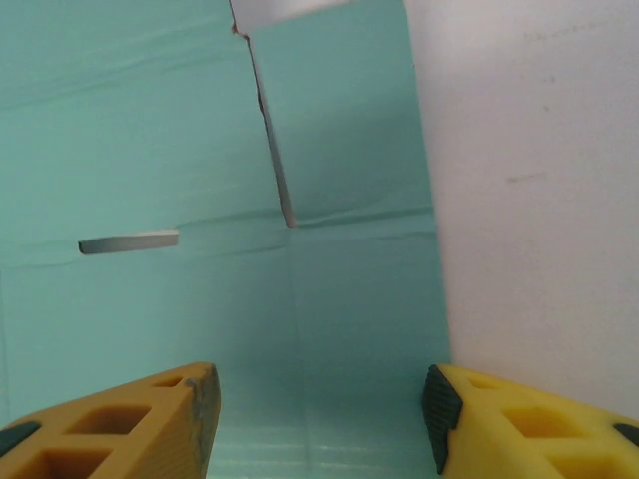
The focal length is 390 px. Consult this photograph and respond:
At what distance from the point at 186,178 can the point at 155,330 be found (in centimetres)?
4.8

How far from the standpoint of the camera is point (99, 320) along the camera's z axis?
12.9 centimetres

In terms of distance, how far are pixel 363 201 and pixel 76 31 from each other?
0.378 feet

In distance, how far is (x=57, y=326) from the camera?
0.443 feet

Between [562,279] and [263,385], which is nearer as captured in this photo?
[562,279]

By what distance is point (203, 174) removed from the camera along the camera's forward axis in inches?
4.53

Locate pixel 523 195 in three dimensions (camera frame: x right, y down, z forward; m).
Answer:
(0.046, -0.010, 0.088)

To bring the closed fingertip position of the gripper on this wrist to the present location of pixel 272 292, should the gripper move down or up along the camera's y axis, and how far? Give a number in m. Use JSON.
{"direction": "up", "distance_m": 0.021}

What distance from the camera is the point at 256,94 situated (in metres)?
0.11

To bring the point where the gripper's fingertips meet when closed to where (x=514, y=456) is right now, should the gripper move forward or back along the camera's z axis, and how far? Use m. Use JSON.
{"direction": "back", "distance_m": 0.036}

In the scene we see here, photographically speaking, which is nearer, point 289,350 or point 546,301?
point 546,301

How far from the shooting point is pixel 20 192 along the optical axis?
13.9cm

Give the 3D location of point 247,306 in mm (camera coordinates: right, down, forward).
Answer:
(-21, 19, 111)

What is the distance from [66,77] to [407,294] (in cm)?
13.4

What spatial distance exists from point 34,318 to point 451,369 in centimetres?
14.2

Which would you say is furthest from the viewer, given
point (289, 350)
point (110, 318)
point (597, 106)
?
point (110, 318)

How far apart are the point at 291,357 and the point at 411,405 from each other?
0.03 meters

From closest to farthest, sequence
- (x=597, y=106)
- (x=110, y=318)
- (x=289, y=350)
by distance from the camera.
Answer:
1. (x=597, y=106)
2. (x=289, y=350)
3. (x=110, y=318)

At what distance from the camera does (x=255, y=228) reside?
0.360 feet

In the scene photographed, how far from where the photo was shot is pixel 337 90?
0.334ft

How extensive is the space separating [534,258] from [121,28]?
138mm

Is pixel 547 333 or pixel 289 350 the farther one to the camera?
pixel 289 350

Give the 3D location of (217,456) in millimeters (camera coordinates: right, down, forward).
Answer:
(-31, 64, 114)

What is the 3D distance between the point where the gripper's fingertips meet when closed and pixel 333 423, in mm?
16

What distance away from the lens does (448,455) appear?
0.285ft

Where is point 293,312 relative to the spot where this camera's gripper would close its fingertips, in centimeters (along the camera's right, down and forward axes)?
(-0.9, -1.6, 1.2)

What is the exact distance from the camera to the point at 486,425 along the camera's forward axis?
0.07 m
